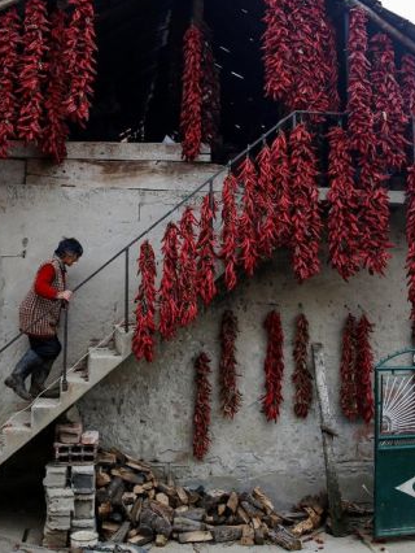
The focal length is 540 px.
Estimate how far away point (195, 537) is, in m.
5.961
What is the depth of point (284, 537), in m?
5.941
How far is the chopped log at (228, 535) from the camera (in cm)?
603.5
